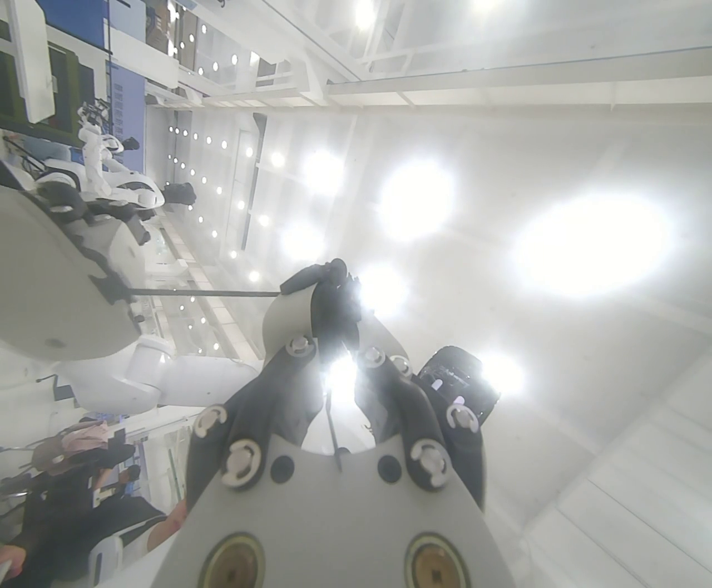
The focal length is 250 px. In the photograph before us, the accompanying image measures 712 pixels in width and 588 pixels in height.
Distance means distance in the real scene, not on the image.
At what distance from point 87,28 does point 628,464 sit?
956.4cm

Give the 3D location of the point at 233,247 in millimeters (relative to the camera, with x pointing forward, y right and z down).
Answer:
(6790, -2972, -1218)

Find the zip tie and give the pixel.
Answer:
[207,292]

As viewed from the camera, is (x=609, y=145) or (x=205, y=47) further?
(x=205, y=47)

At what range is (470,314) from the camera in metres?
3.96

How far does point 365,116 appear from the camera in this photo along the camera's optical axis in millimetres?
4840

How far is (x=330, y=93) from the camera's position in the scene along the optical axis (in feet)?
16.14

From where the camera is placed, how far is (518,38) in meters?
3.31

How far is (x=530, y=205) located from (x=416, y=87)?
2622 mm

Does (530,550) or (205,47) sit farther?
(205,47)

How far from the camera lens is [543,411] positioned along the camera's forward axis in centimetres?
363.1

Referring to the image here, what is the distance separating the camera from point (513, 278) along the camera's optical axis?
3609 millimetres

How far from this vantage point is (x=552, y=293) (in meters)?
3.48

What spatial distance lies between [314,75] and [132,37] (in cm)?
315.1

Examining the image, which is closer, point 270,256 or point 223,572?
point 223,572

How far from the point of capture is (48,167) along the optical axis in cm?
159.1

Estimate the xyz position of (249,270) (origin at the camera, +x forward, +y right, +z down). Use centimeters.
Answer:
(649.0, -243.5, -55.3)

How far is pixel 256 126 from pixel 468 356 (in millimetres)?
7315
